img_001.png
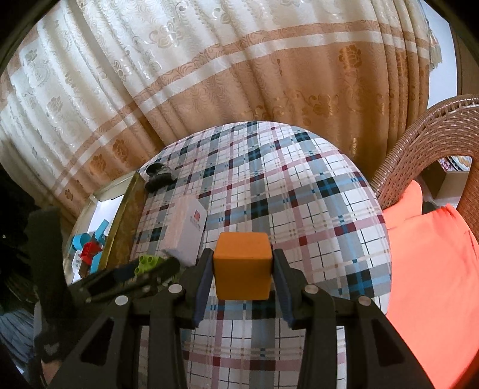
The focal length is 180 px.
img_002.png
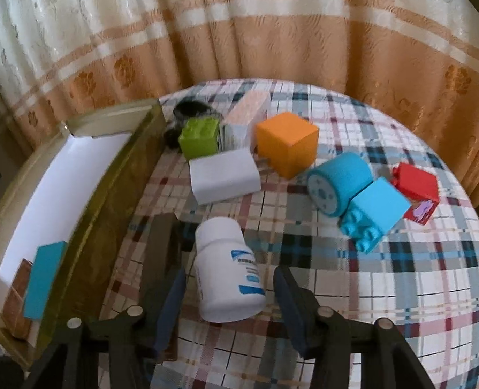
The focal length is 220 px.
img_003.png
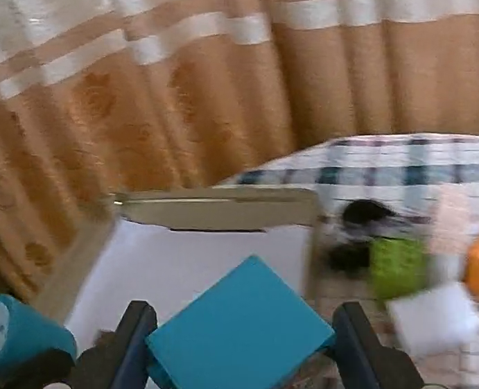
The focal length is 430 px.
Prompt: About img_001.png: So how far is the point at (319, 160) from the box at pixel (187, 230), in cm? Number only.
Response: 18.0

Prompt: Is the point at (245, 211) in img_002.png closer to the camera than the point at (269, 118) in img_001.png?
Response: yes

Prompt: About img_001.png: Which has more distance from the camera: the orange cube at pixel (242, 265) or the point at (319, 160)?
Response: point at (319, 160)

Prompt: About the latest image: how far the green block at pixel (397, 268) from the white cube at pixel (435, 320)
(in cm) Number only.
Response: 4.2

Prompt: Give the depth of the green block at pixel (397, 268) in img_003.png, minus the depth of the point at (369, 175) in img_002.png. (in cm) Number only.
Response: 12.6

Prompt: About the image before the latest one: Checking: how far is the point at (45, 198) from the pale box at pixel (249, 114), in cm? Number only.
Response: 26.8

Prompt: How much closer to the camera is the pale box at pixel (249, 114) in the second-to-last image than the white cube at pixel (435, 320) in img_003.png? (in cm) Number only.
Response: 5.3

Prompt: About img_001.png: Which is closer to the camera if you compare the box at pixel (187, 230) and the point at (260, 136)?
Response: box at pixel (187, 230)

